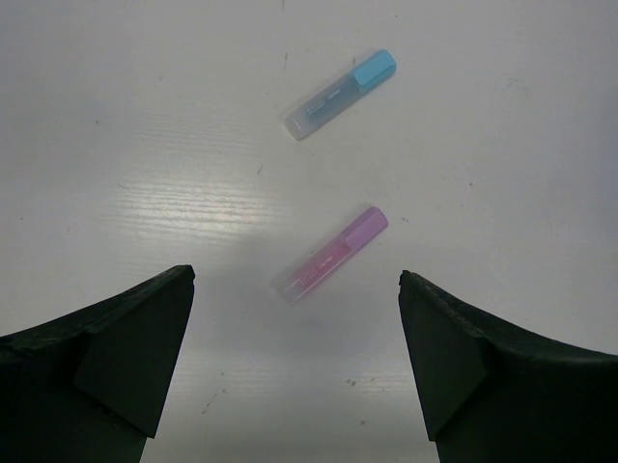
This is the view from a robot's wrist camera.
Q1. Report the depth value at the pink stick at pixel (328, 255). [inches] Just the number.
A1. 13.3

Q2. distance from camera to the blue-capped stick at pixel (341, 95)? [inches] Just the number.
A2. 13.3

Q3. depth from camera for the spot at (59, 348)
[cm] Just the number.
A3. 7.2

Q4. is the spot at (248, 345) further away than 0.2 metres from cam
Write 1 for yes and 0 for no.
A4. 1

